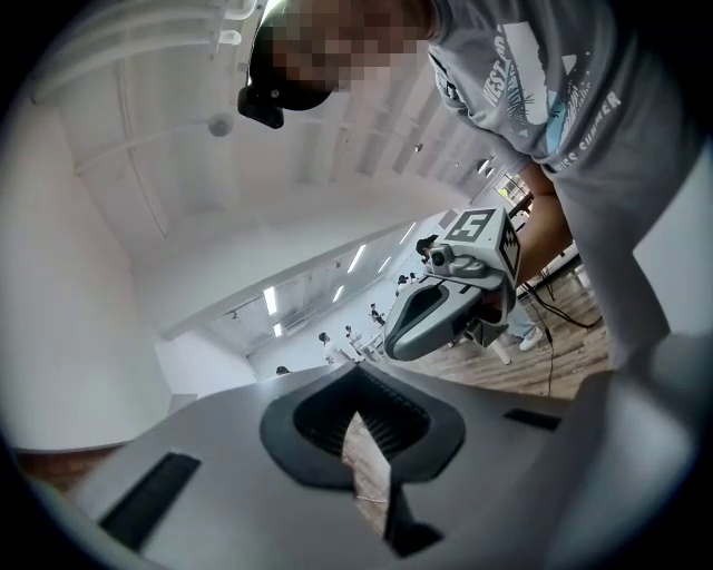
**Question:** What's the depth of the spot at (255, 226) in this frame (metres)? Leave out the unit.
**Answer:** 1.674

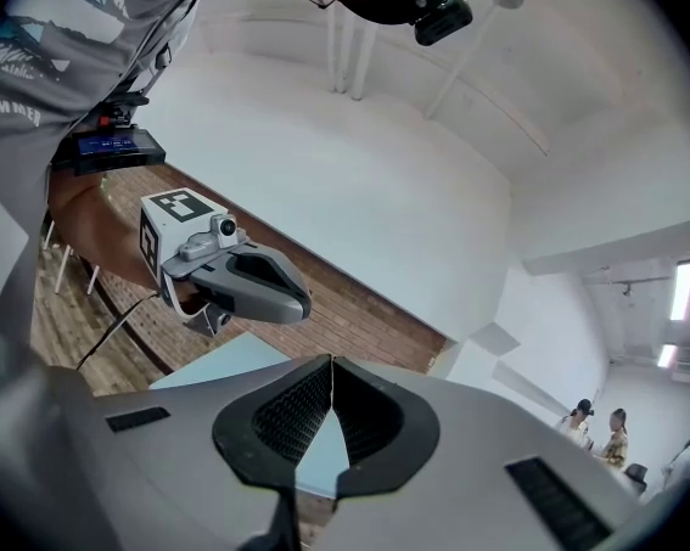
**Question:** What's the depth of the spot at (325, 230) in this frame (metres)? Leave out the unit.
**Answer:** 1.077

